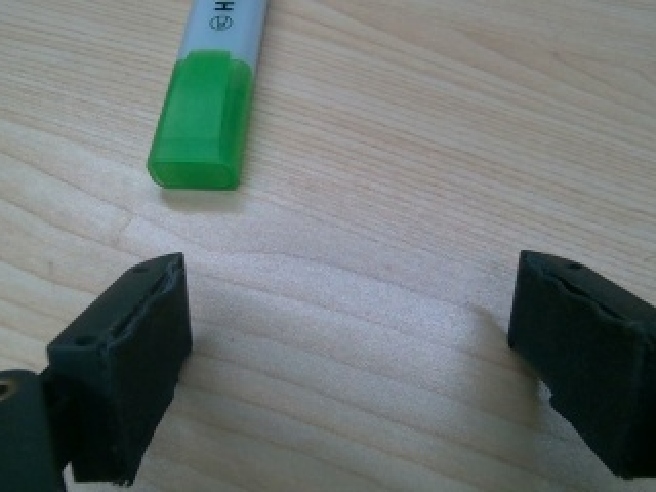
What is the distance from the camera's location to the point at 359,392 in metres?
0.10

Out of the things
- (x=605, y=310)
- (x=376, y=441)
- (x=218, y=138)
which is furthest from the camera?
(x=218, y=138)

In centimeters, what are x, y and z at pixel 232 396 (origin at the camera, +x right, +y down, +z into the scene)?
(-2.2, 3.4, 10.0)

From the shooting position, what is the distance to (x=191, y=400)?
9.9 cm

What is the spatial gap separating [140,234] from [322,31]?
10.0 centimetres

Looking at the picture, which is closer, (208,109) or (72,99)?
(208,109)

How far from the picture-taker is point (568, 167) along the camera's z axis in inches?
5.38

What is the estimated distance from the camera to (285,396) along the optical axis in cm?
10.1

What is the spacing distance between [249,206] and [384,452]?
0.234 ft

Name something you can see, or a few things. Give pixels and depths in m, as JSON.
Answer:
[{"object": "marker", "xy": [208, 93], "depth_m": 0.124}]

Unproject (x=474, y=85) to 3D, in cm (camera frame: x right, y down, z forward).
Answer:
(4.9, -5.4, 15.2)

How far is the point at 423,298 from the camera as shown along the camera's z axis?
0.11 metres

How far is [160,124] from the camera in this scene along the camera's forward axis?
0.396ft

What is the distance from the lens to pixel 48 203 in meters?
0.12

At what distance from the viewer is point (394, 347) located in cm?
10.7

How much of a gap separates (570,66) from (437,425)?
5.25 inches

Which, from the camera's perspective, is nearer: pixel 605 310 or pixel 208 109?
pixel 605 310

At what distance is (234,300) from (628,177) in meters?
0.12
